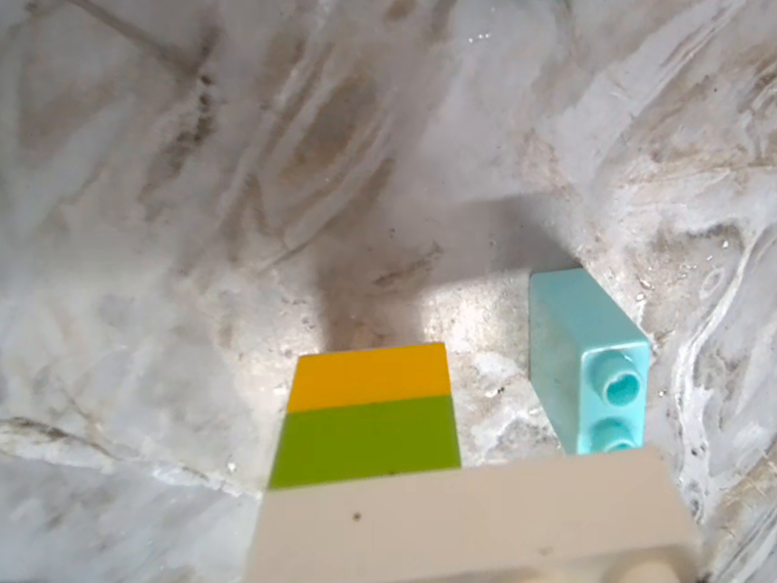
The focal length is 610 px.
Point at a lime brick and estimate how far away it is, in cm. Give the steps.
Pixel: (367, 444)
Edge pixels: (277, 451), (455, 429)
Apparent size = √((455 − 277)² + (451 − 429)²) = 179 px
Physical size ≈ 3.0 cm
Depth = focal length × physical size / apparent size = 610 × 3.0 / 179 = 10.2 cm
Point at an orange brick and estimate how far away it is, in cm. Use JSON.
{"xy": [372, 376], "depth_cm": 12.1}
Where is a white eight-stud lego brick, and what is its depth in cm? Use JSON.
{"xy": [458, 558], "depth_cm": 8.3}
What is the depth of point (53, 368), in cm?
14.3
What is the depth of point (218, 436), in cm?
15.8
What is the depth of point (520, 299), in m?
0.162
